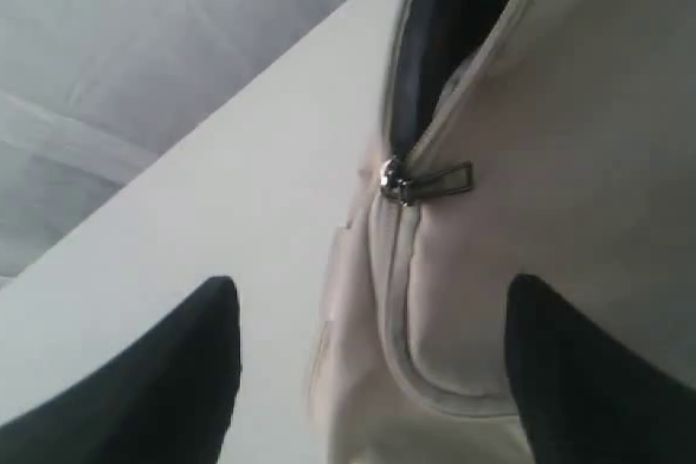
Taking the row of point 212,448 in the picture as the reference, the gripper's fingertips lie above it.
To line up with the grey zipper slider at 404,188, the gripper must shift right.
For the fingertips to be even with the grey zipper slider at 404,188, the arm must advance 9 centimeters.
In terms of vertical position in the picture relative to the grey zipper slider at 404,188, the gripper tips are further down.
